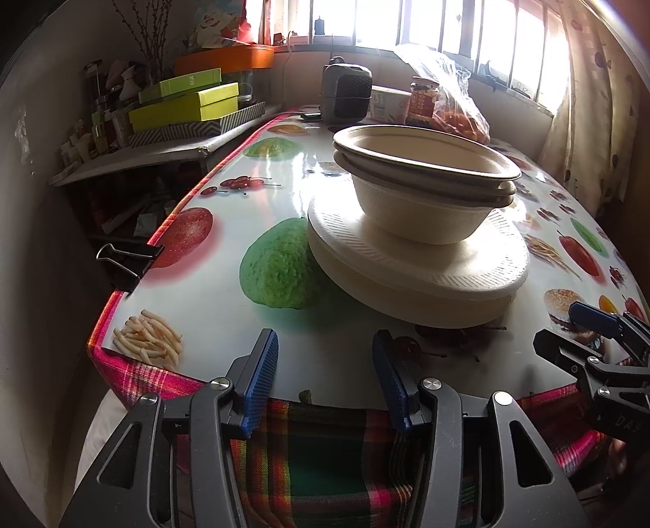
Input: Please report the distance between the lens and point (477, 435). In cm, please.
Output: 6 cm.
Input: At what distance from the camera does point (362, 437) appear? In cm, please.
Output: 10 cm.
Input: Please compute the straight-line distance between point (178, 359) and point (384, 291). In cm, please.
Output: 12 cm.
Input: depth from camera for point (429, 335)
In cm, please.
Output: 13 cm.
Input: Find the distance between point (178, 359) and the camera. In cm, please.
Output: 12 cm.
